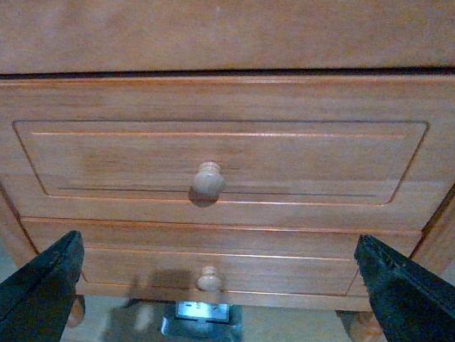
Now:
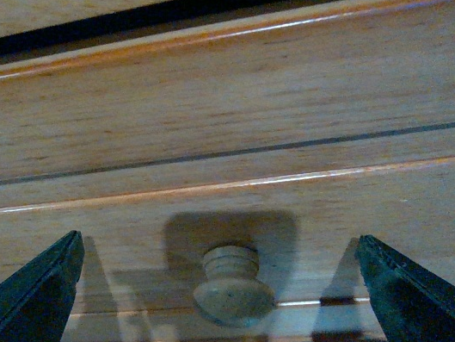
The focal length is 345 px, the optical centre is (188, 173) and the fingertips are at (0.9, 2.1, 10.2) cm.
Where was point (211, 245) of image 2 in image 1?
[203, 161]
